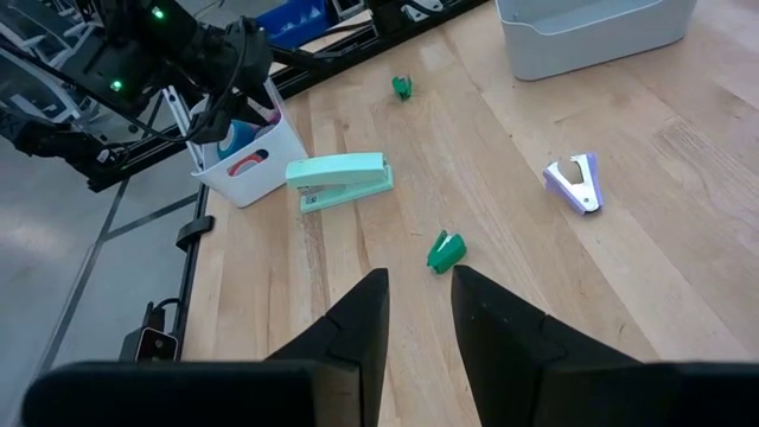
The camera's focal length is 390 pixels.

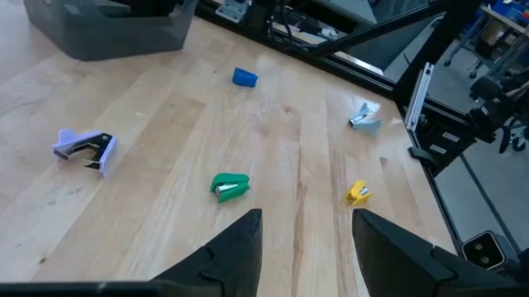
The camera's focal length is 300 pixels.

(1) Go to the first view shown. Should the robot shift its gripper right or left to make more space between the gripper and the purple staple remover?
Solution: left
